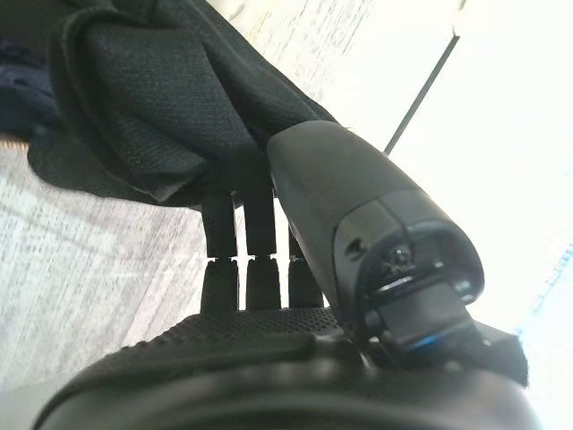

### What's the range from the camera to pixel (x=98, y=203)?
Its depth is about 866 mm.

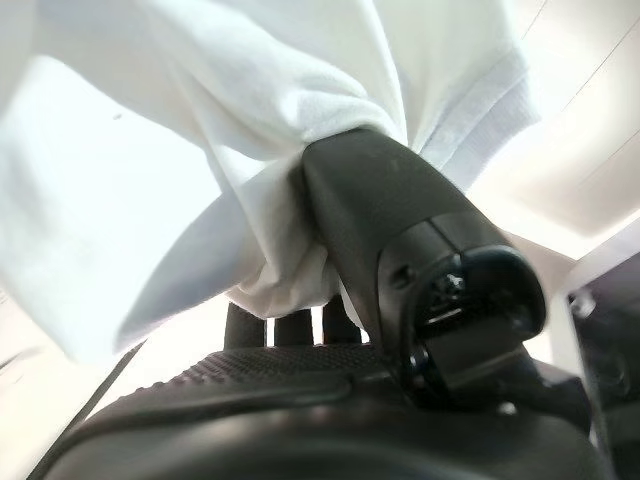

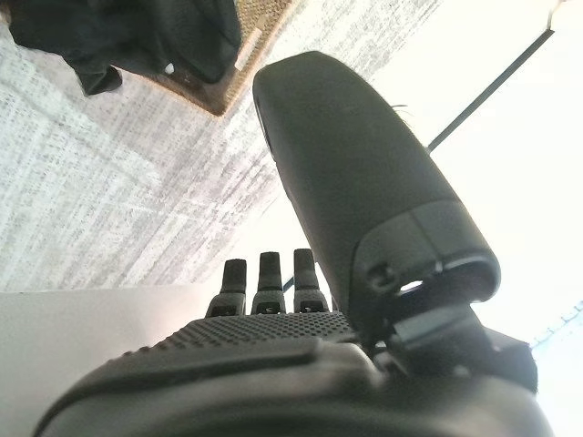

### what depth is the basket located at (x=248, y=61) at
Roughly 615 mm from the viewpoint.

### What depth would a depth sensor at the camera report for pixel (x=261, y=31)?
Around 594 mm.

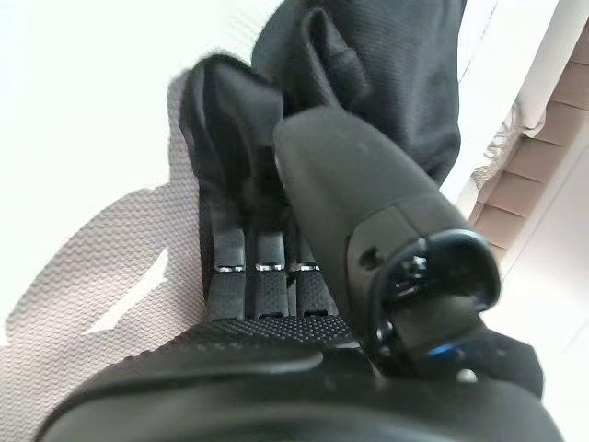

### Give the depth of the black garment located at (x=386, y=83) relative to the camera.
146 mm, roughly.

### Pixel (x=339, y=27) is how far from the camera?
135 mm.

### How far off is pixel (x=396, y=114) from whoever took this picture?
151 mm from the camera.

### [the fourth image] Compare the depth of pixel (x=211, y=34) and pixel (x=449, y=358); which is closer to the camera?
Pixel (x=449, y=358) is the nearer one.

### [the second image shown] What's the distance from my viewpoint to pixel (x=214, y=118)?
Depth: 92 mm.

